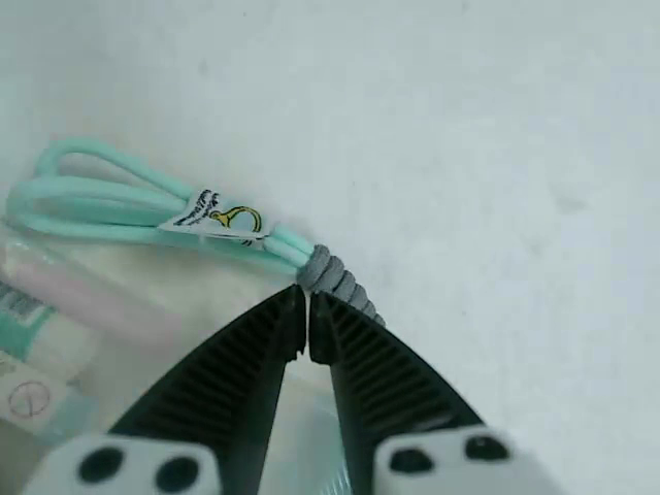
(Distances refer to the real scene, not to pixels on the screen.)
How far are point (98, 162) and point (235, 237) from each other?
6.9cm

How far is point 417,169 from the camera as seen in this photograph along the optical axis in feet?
0.65

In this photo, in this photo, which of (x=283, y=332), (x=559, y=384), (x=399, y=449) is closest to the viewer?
(x=399, y=449)

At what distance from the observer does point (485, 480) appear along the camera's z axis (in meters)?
0.07

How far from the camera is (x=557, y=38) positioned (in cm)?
21.6

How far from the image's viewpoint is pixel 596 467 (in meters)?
0.18

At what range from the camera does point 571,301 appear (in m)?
0.19

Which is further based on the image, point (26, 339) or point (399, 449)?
point (26, 339)

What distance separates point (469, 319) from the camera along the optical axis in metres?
0.19

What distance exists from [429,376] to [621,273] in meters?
0.14

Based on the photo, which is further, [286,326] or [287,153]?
[287,153]

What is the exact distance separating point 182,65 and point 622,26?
20.6 centimetres

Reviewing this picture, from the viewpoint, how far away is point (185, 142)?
191mm

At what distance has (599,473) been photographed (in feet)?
0.60

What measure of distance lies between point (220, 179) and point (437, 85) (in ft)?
0.34

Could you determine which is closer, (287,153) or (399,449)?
(399,449)

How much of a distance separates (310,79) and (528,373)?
0.498 feet

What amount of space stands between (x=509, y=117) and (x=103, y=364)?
19.3 cm

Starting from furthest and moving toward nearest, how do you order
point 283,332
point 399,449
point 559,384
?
point 559,384 > point 283,332 > point 399,449

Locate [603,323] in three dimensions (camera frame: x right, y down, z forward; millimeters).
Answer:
(110, 31, 195)

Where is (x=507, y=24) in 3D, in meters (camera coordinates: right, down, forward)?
(0.077, -0.103, 0.215)

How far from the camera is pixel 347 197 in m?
0.19

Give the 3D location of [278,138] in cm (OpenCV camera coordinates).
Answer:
(-2.5, -4.6, 19.5)
